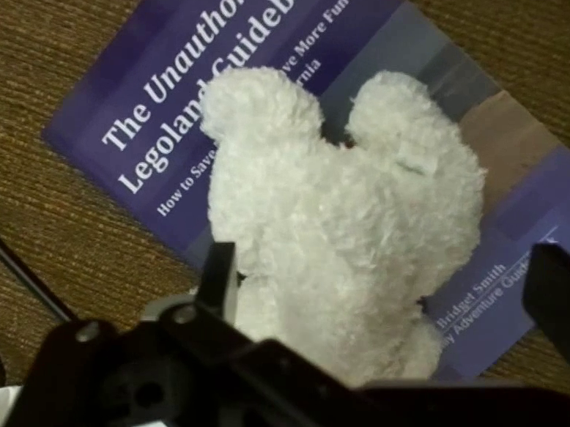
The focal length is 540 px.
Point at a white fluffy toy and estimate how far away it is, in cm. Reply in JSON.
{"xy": [340, 220], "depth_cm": 18.3}
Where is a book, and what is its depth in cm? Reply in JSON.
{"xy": [369, 45], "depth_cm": 23.5}
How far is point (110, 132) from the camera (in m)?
0.25
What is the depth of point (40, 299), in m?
0.27
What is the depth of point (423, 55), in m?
0.23
